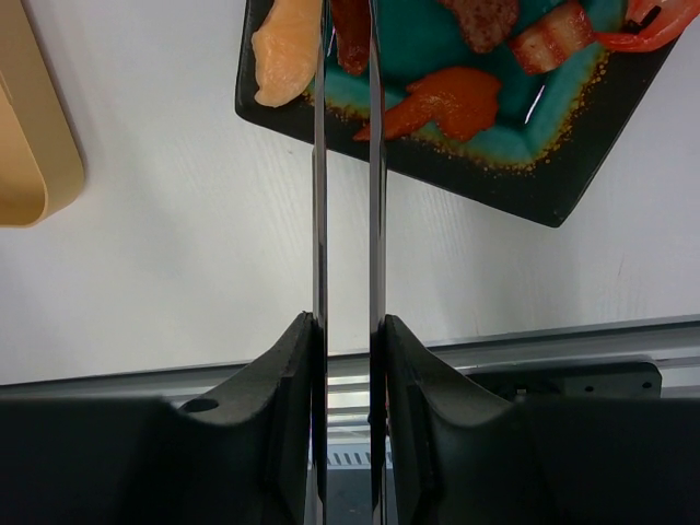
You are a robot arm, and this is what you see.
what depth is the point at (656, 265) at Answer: 28.2 cm from the camera.
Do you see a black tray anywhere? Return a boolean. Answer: True
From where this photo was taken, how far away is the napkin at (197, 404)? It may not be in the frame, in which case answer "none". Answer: none
